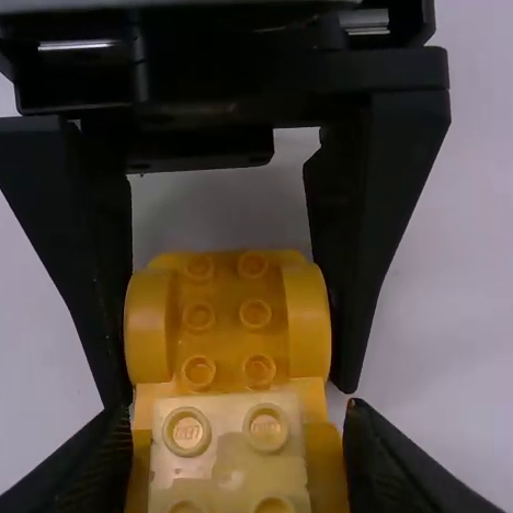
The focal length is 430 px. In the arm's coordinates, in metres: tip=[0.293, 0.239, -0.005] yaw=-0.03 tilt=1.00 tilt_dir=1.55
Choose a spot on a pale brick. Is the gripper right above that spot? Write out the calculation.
Pale brick: pixel (228, 460)
Spot straight below the gripper: (235, 425)
Gap right in the image ~ -0.002 m
Gap up in the image ~ -0.007 m
Image right, in the arm's axes = (cos(yaw), sin(yaw)) = (cos(-0.03), sin(-0.03)) = (1.000, -0.030)
Image up, in the arm's axes = (-sin(yaw), cos(yaw)) = (0.030, 1.000)
Move = gap right * image right + gap up * image up = -0.002 * (1.000, -0.030) + (-0.007) * (0.030, 1.000) = (-0.002, -0.007) m
Goal = tip + move = (0.293, 0.239) + (-0.002, -0.007) = (0.291, 0.232) m
Length of the move = sqrt((-0.002)**2 + (-0.007)**2) = 0.007 m
Lined up (within 0.02 m)? 0.007 < 0.02, so yes
